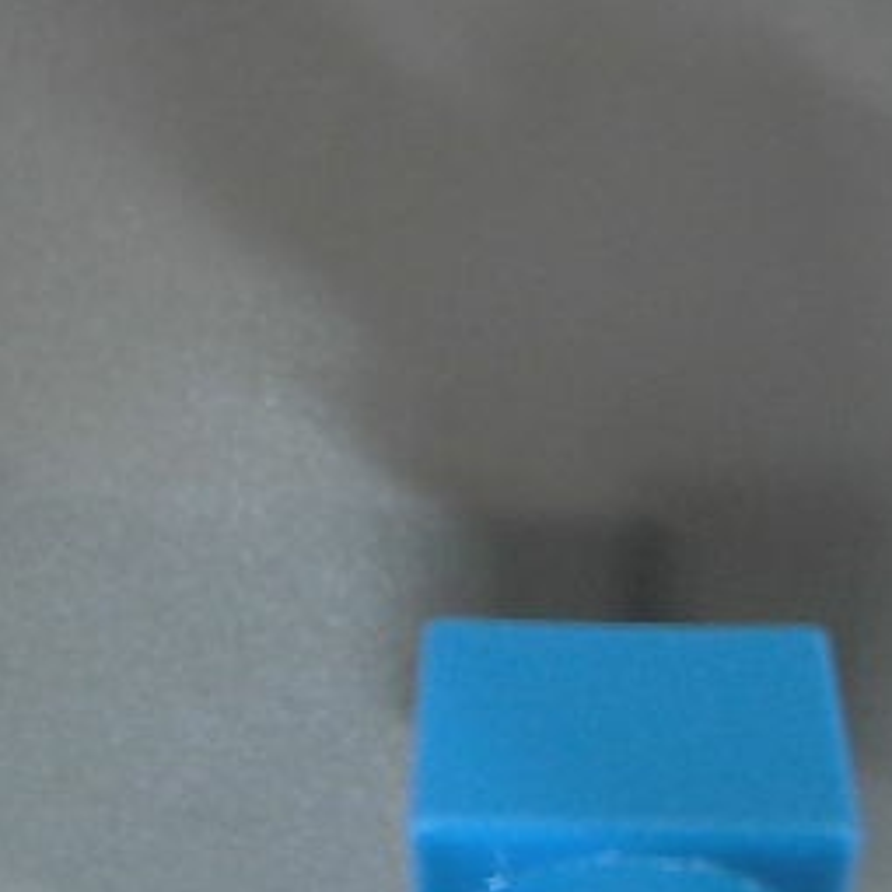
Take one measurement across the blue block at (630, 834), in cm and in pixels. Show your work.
True span ≈ 3.1 cm
Opposite edges: (414, 834), (858, 834)
Span in pixels = 858 - 414 = 444 px
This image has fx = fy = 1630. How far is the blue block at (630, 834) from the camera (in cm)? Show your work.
Distance from the camera = focal length · true span / span in pixels = 1630 · 3.1 / 444 = 11.4 cm
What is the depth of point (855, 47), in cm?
11.4
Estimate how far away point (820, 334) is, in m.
0.13
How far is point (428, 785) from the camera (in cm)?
11.2
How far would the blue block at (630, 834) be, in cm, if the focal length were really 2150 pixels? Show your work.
Distance from the camera = focal length · true span / span in pixels = 2150 · 3.1 / 444 = 15.0 cm
